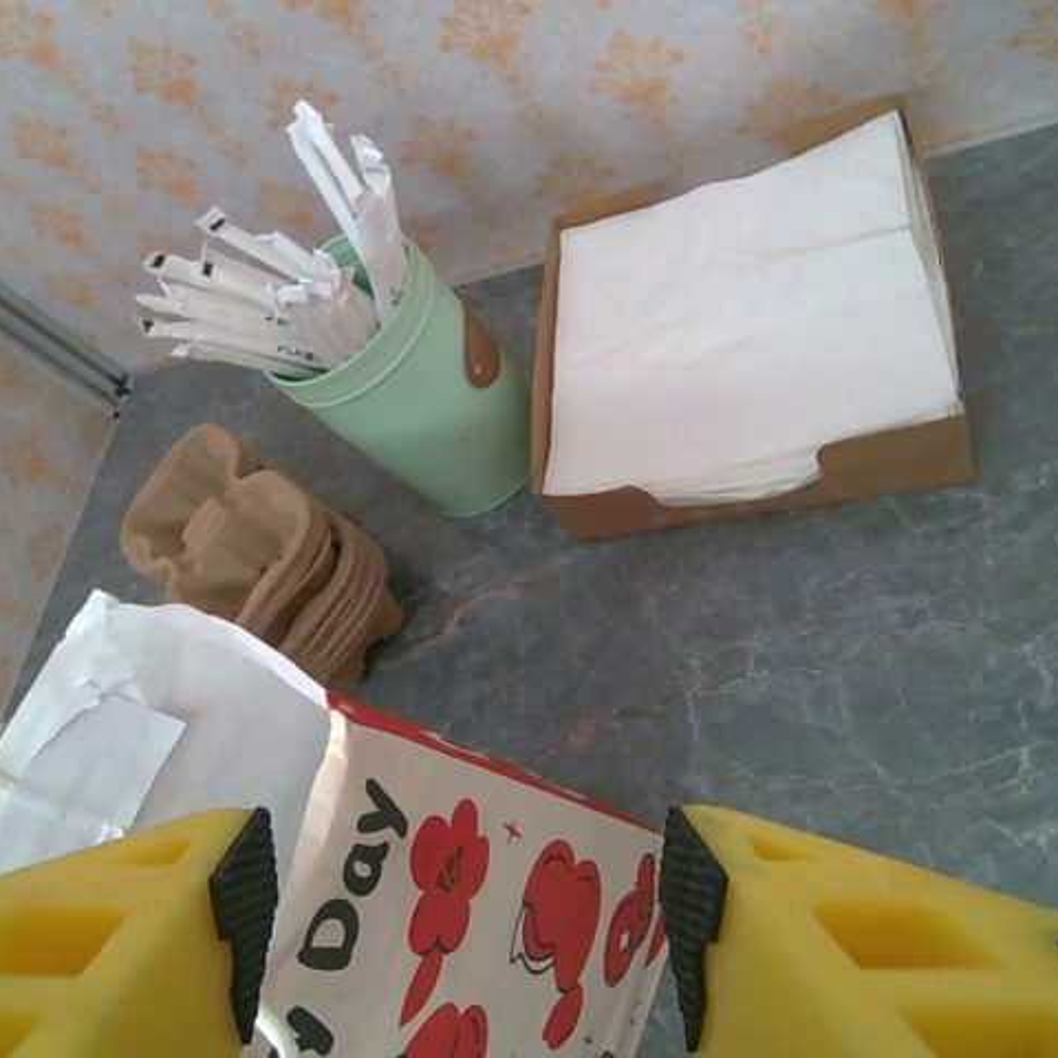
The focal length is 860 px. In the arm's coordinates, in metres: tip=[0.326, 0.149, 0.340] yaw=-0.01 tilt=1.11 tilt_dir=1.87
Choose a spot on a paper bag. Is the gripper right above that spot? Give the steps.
Paper bag: at (466, 909)
Going straight down, the gripper lands at: (914, 1002)
Offset right in the picture ~ -0.082 m
Offset up in the picture ~ 0.017 m
Picture right, in the arm's axes = (cos(yaw), sin(yaw)) = (cos(-0.01), sin(-0.01)) = (1.000, -0.010)
Picture up, in the arm's axes = (-sin(yaw), cos(yaw)) = (0.010, 1.000)
Move = offset right * picture right + offset up * picture up = -0.082 * (1.000, -0.010) + 0.017 * (0.010, 1.000) = (-0.082, 0.018) m
Target = tip + move = (0.326, 0.149) + (-0.082, 0.018) = (0.244, 0.167) m
Distance to move = sqrt((-0.082)**2 + 0.018**2) = 0.084 m
Lined up (within 0.02 m)? 0.084 >= 0.02, so no
